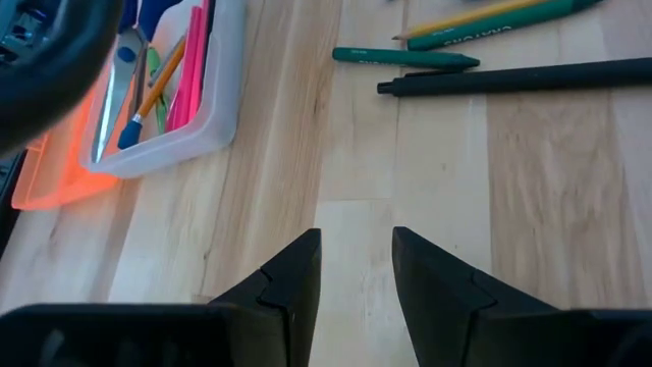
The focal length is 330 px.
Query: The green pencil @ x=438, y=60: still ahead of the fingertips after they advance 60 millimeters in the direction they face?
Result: yep
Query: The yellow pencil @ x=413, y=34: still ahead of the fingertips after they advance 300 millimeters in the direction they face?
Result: nope
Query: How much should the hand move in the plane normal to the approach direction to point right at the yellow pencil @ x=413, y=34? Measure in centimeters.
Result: right: 3.8 and up: 7.3
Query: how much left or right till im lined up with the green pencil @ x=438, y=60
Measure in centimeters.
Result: right: 4.7
